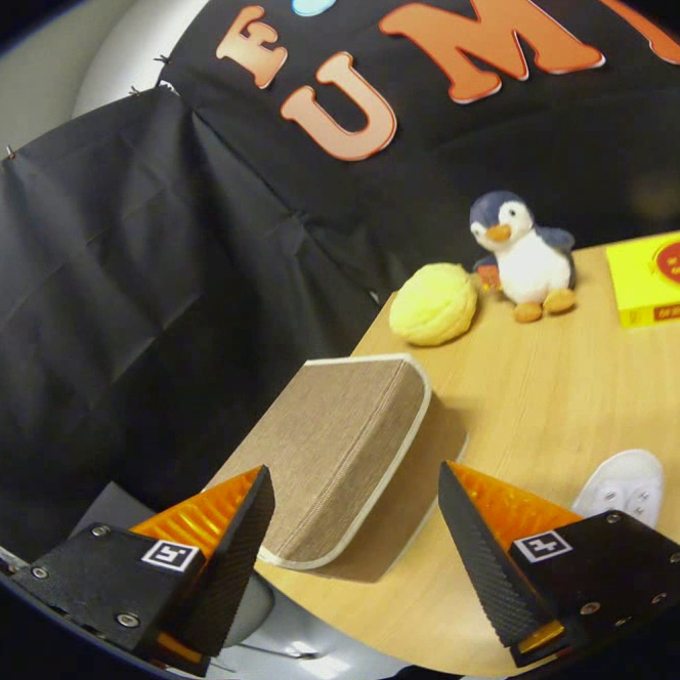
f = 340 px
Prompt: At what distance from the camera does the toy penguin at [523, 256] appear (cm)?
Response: It's 47cm away.

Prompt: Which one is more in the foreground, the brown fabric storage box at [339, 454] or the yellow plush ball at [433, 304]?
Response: Looks like the brown fabric storage box.

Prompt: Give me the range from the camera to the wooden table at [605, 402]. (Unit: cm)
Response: It's about 30cm away.

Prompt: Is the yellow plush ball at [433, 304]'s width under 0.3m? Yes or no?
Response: Yes

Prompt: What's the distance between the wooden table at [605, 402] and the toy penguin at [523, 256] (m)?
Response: Best guess: 0.28m.

